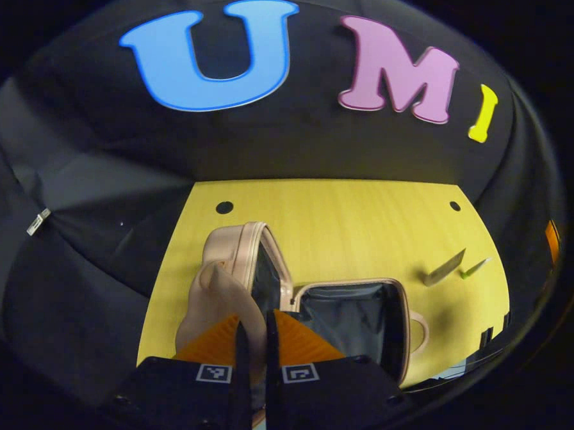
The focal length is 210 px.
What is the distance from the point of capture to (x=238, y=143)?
49.1 cm

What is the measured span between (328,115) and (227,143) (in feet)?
0.873

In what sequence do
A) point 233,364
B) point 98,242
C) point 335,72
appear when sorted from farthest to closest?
point 98,242 > point 335,72 > point 233,364

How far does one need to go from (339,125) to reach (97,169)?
712mm

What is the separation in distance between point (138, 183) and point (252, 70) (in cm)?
54.4

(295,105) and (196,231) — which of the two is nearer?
(295,105)

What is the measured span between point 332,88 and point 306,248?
0.435 metres

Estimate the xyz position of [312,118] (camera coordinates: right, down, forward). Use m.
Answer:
(0.065, -0.250, 0.421)

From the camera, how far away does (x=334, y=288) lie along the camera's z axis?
0.389 metres

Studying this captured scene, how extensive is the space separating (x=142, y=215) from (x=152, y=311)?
414 mm

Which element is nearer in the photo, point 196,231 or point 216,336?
point 216,336

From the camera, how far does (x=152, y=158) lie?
49.5cm

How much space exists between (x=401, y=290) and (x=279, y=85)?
0.528 metres

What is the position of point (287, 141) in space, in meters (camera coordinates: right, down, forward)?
(0.007, -0.212, 0.494)

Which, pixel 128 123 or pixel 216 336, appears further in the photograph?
pixel 128 123

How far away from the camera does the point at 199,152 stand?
0.511 metres

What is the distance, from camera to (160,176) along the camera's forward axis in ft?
1.955

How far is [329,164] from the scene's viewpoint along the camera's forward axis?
584mm

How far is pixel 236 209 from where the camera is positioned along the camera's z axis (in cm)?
61.8

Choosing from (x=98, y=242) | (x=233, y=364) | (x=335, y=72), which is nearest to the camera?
(x=233, y=364)

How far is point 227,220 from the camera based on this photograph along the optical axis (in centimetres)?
59.0

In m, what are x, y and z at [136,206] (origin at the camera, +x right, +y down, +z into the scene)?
(-0.525, -0.038, 0.577)

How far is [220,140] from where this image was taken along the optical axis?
0.473 m
